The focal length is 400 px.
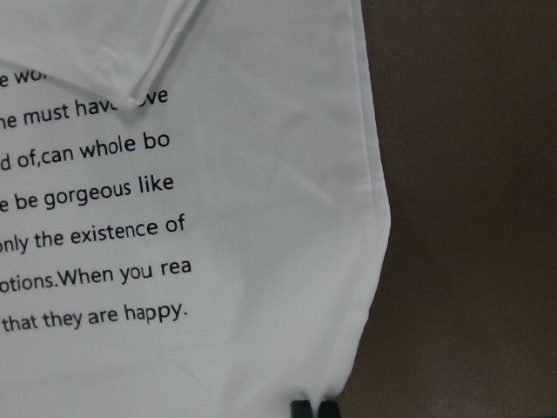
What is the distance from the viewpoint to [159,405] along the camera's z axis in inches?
8.83

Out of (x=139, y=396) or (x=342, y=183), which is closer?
(x=342, y=183)

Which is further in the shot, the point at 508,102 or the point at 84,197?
the point at 84,197

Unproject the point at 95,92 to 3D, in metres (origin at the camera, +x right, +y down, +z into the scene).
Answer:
(-0.097, -0.061, 0.212)

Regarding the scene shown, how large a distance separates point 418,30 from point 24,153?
0.718 ft

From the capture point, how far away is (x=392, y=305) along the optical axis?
0.207 metres

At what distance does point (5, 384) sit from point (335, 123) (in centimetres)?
24.1

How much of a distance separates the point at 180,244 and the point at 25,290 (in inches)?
3.80

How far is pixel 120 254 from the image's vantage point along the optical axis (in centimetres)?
22.0

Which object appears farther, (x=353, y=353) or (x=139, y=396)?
(x=139, y=396)

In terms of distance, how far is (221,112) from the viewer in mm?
209

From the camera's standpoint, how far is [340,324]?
0.640 ft

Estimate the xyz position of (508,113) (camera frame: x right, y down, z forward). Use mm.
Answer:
(111, -45, 194)

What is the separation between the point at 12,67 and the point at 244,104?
133mm

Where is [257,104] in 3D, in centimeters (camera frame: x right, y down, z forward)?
(-1.2, -5.3, 20.7)

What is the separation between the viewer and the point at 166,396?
223 millimetres

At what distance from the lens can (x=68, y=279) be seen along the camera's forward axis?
0.739 feet

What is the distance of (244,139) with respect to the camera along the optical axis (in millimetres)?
209

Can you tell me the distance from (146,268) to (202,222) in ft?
0.133

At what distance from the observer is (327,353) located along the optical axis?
0.193 meters
